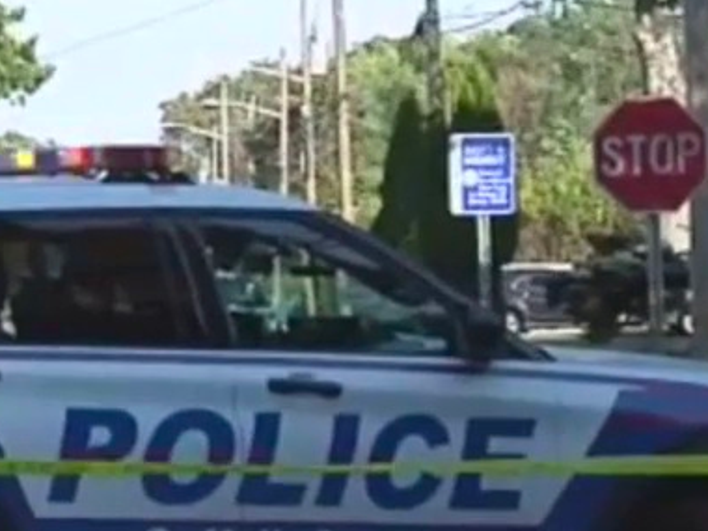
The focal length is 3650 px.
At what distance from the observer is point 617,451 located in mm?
12628

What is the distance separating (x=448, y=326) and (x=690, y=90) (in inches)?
493

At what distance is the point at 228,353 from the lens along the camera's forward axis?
39.9 feet

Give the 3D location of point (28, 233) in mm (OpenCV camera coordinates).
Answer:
(-1081, -106, 12130)

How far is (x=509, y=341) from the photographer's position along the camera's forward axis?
41.3ft

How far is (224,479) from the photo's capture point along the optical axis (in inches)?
477

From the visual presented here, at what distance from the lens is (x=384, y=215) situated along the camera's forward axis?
5031cm

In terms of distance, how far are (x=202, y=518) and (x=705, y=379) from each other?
1946 millimetres

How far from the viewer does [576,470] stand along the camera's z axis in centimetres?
1248

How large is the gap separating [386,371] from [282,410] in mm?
414

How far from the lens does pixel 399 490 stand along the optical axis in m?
12.3

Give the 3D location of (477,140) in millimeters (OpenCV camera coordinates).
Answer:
(1137, -1148, 33826)

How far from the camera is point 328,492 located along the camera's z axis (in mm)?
12256

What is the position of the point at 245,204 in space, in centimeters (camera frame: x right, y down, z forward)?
(-37, -21, 1250)

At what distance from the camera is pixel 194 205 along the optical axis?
40.5 feet

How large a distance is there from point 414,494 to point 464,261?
116 feet
